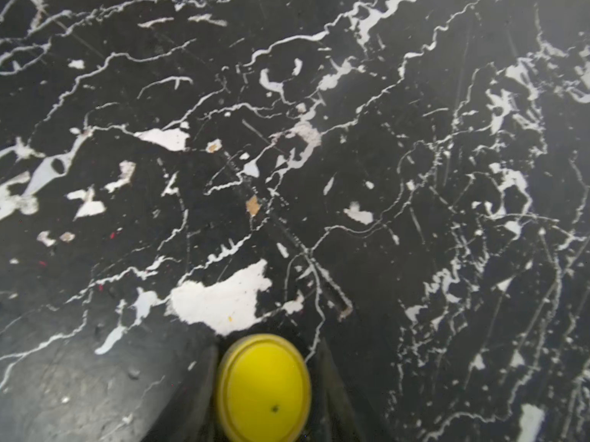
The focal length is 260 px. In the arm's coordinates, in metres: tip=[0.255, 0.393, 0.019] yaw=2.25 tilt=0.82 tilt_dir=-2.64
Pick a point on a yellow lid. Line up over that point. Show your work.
Yellow lid: pixel (264, 388)
Going straight down, the gripper lands at: (272, 362)
Offset right in the picture ~ -0.004 m
Offset up in the picture ~ -0.005 m
Picture right, in the arm's axes = (cos(yaw), sin(yaw)) = (cos(2.25), sin(2.25)) = (-0.628, 0.778)
Picture up, in the arm's axes = (-sin(yaw), cos(yaw)) = (-0.778, -0.628)
Move = offset right * picture right + offset up * picture up = -0.004 * (-0.628, 0.778) + (-0.005) * (-0.778, -0.628) = (0.006, 0.000) m
New position = tip + move = (0.255, 0.393) + (0.006, 0.000) = (0.261, 0.393) m
Distance to move = sqrt(0.006**2 + 0.000**2) = 0.006 m
Lined up to begin with (within 0.02 m)? 0.006 < 0.02, so yes
